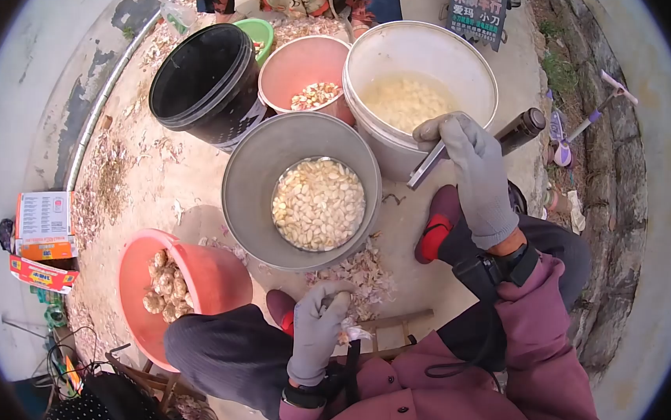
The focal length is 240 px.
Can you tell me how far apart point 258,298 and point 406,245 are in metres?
0.497

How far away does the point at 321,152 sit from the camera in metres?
0.613

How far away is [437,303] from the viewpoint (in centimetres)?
64.7

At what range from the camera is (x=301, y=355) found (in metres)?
0.270

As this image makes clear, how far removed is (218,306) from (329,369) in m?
0.340

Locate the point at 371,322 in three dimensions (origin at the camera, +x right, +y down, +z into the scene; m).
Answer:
(0.108, 0.335, 0.665)

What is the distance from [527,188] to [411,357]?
0.727 m

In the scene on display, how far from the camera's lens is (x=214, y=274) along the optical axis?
21.19 inches

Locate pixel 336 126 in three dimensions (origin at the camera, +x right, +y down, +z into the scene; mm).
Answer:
(2, -160, 446)

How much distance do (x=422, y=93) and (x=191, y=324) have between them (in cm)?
73.2

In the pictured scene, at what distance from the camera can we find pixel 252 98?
550 millimetres

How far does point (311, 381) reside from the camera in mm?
261

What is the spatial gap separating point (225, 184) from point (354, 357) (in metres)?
0.421

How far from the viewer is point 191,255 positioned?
1.559 ft

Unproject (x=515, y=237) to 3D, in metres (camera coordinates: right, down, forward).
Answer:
(0.179, 0.028, 0.192)

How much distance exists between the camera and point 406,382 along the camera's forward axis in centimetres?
29.0

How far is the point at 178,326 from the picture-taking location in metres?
0.255
